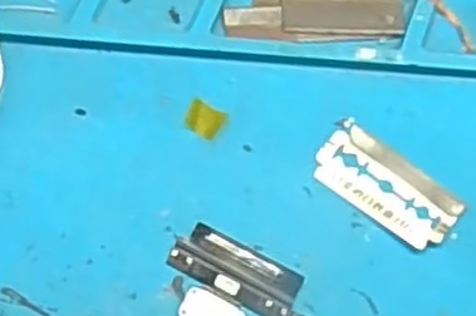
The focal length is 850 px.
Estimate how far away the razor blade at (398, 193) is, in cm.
24.6
